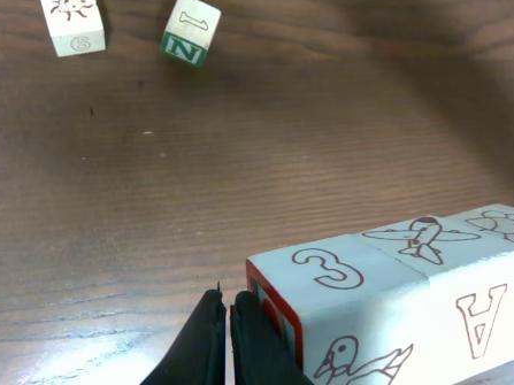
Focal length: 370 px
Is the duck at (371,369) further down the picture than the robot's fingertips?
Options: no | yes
yes
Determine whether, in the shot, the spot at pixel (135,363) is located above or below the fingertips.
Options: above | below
below
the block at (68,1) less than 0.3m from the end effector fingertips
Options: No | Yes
Yes
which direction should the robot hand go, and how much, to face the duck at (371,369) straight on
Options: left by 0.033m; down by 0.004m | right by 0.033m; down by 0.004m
right by 0.033m; down by 0.004m
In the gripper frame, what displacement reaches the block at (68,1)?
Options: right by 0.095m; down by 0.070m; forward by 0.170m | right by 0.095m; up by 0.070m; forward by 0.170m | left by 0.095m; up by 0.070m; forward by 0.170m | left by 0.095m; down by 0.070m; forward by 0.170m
left by 0.095m; up by 0.070m; forward by 0.170m
